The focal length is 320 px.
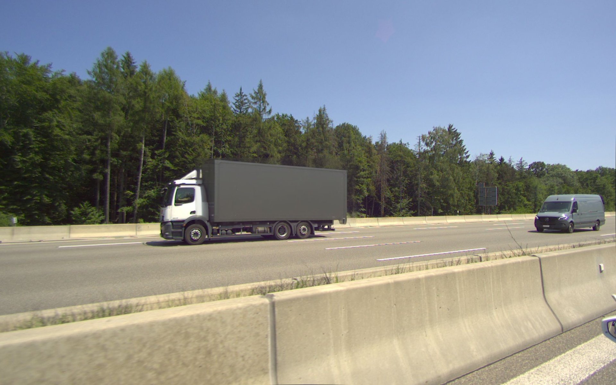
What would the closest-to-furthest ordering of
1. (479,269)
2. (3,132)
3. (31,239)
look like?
(479,269), (31,239), (3,132)

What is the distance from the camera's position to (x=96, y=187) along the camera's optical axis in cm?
4971

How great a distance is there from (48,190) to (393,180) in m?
61.0

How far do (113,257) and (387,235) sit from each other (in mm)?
13461

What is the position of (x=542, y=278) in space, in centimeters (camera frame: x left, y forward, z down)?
(-283, 384, 98)

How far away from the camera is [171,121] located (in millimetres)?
46893

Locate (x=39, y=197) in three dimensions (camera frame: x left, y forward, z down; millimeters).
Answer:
(36430, 42449, 356)

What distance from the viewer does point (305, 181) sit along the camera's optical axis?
1828 cm

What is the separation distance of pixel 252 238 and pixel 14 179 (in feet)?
134

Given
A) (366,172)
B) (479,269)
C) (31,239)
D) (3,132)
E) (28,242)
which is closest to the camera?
(479,269)

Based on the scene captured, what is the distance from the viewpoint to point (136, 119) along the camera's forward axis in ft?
149

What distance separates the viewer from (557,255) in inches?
162

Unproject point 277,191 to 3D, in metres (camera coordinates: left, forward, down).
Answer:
(1.83, 17.33, -0.16)

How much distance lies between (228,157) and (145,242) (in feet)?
133

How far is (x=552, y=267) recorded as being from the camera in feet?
13.2

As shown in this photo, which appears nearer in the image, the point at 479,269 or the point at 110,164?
the point at 479,269

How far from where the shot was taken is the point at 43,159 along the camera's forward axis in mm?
41784

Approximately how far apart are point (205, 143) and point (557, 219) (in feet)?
152

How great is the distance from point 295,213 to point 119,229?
11.8 metres

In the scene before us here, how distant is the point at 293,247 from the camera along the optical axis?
12.9 m

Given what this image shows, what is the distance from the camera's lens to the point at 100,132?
47.8 metres

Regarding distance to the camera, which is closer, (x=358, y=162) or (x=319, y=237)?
(x=319, y=237)

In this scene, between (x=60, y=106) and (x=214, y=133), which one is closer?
(x=60, y=106)
